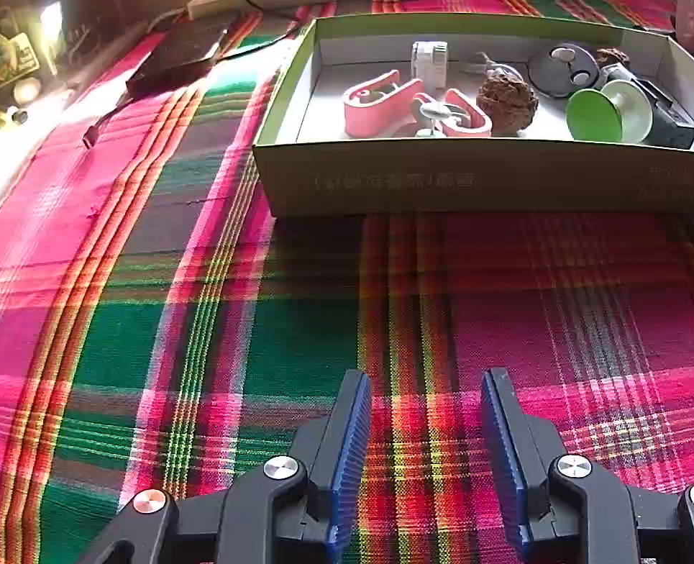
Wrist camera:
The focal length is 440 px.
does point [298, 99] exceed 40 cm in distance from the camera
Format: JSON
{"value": false}
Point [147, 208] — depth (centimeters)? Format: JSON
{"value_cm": 20.0}
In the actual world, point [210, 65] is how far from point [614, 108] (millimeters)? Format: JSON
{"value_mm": 267}
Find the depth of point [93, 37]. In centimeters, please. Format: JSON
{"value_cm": 40.9}
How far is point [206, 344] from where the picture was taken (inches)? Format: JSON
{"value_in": 5.8}
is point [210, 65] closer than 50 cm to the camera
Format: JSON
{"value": true}
